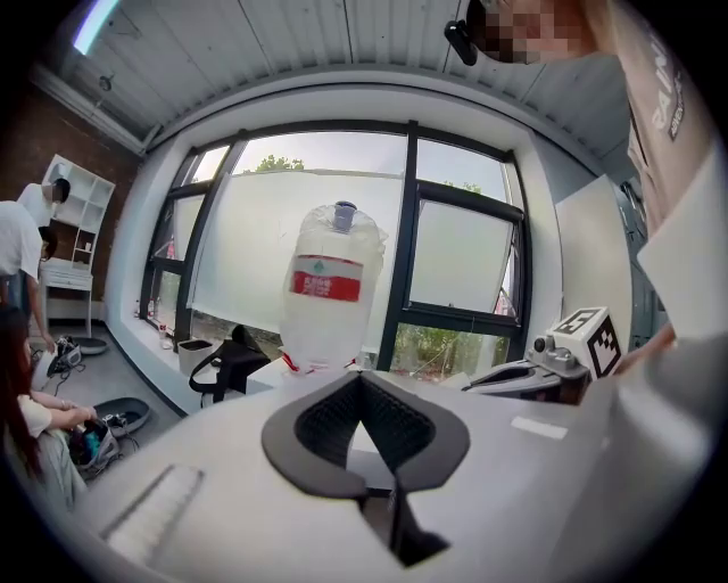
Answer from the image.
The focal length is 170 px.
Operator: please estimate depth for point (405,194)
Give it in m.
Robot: roughly 1.003 m
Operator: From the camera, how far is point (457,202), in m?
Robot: roughly 1.024 m
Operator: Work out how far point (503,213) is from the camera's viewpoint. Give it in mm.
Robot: roughly 993 mm
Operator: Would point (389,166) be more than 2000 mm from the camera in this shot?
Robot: no
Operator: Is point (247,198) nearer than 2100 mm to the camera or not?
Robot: yes
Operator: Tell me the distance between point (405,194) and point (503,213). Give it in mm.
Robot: roughly 762 mm
